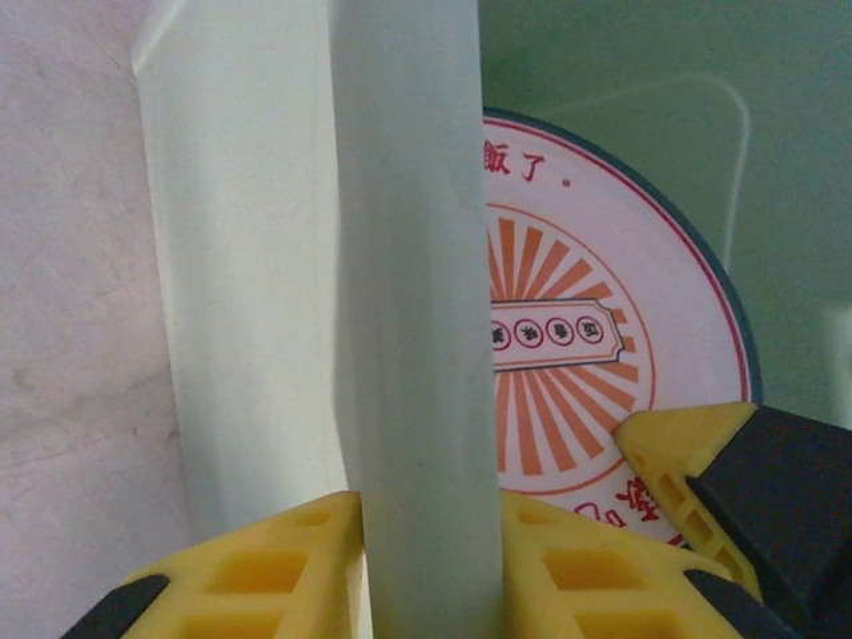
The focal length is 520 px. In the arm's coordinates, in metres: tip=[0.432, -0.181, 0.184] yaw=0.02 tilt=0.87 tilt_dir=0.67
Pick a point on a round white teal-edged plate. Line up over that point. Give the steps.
Round white teal-edged plate: pixel (619, 318)
Spot straight below the gripper: (145, 417)
Gap right in the picture ≈ 0.120 m
Gap up in the picture ≈ 0.038 m
Picture right, in the arm's axes = (cos(yaw), sin(yaw)) = (cos(0.02), sin(0.02)) = (1.000, 0.020)
Picture up, in the arm's axes = (-sin(yaw), cos(yaw)) = (-0.020, 1.000)
Move = gap right · picture right + gap up · picture up = 0.120 · (1.000, 0.020) + 0.038 · (-0.020, 1.000) = (0.119, 0.040) m
Goal = tip + move = (0.432, -0.181) + (0.119, 0.040) = (0.551, -0.141) m
Length of the move = √(0.119² + 0.040²) = 0.126 m
Lined up already (within 0.02 m)? 0.126 ≥ 0.02, so no
